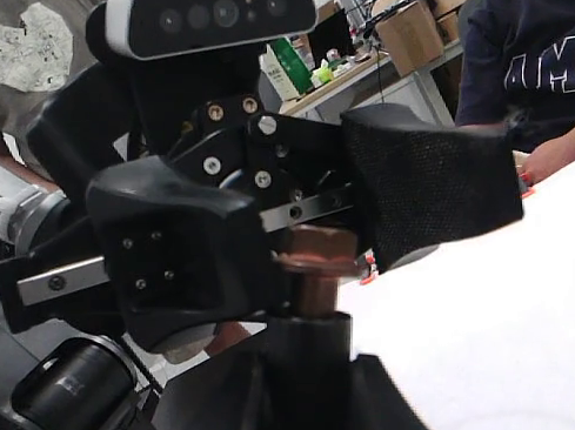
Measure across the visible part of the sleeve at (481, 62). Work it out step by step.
True size ~ 7.3 cm
Edges: (463, 62), (503, 62)
Size in pixels = 503 - 463 = 40 px
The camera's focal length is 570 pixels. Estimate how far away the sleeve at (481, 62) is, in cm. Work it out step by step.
Depth = focal length * true size / size in pixels = 570 * 7.3 / 40 = 104.0 cm
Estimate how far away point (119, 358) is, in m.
0.473
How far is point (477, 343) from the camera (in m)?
0.464
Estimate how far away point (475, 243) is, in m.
0.614
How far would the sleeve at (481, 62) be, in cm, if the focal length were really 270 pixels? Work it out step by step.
Depth = focal length * true size / size in pixels = 270 * 7.3 / 40 = 49.3 cm
